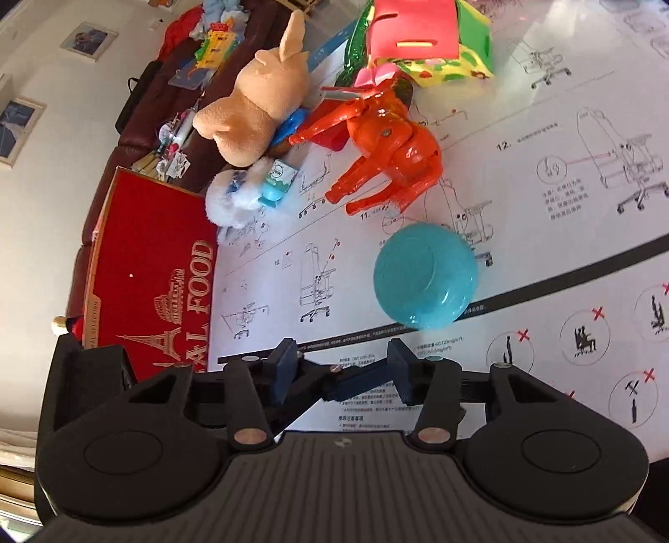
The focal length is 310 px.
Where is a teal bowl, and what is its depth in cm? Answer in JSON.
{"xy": [425, 276], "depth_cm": 18.0}
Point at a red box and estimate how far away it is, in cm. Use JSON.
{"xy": [146, 267], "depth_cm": 38.5}
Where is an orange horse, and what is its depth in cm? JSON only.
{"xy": [385, 155], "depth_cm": 19.4}
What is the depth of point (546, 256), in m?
0.156
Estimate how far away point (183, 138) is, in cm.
144.3
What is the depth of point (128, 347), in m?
0.336
